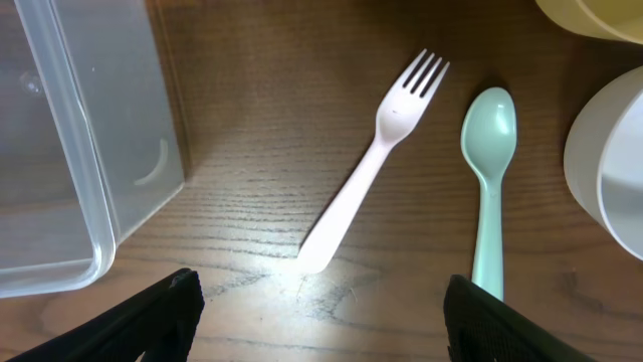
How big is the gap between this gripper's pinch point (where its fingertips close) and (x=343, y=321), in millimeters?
169

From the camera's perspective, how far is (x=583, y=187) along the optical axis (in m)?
0.18

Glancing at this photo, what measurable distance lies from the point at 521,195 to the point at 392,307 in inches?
4.68

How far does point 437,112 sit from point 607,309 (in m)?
0.19

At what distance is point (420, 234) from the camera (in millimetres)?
225

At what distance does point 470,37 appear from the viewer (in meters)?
0.19

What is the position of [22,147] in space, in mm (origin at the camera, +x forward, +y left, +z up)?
(220, 202, 22)

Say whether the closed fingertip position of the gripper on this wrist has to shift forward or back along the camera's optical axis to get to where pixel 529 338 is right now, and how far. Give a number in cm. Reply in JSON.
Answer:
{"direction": "back", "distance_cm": 3.5}

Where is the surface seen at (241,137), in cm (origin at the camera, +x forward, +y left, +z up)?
(21.2, 5.0, 2.8)

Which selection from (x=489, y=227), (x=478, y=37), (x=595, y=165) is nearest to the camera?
(x=595, y=165)

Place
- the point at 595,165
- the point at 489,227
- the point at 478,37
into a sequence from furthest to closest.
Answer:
the point at 489,227, the point at 478,37, the point at 595,165

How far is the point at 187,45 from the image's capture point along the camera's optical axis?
0.652 ft

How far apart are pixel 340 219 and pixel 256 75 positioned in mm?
108

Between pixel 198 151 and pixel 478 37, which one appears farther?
pixel 198 151

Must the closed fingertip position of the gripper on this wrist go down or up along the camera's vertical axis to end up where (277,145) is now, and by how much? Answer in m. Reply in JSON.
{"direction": "up", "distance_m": 0.057}

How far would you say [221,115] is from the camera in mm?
209

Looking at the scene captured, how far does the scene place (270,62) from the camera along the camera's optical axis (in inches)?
7.84

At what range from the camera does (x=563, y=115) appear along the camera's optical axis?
7.83 inches

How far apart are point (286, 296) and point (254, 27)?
185 millimetres

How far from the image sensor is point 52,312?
0.26m

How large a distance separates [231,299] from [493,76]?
235 mm

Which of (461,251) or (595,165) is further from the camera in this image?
(461,251)

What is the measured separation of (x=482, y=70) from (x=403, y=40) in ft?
0.17

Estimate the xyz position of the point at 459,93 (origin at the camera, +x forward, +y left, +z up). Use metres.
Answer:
(0.198, -0.086, 0.053)

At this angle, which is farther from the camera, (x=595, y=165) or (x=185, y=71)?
(x=185, y=71)

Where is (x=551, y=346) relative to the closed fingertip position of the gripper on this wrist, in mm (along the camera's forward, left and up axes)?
(-36, -42, 5)

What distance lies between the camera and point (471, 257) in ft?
0.74
